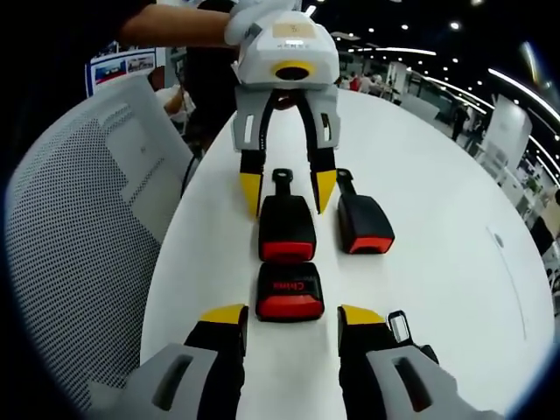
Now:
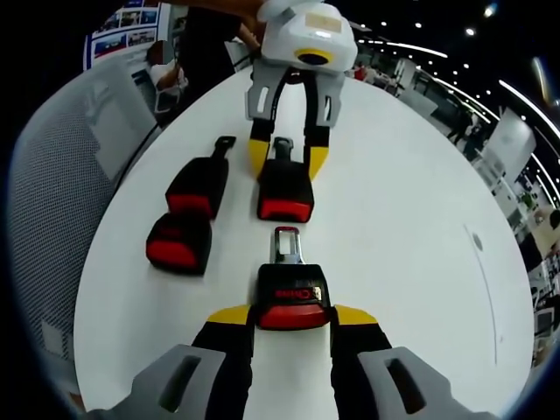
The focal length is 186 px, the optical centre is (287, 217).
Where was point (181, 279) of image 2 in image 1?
[291, 324]
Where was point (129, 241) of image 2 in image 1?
[209, 292]
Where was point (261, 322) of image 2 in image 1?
on the gripper
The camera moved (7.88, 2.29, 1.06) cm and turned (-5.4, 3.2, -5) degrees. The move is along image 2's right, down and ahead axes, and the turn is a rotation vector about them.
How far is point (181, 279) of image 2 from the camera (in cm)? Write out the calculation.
Same point in image 1: (291, 324)
Lens distortion: too large to triangulate
Depth ≈ 13.4 cm
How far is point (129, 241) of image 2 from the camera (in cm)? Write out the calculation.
Same point in image 1: (209, 292)
Lens distortion: too large to triangulate
Depth ≈ 14.0 cm
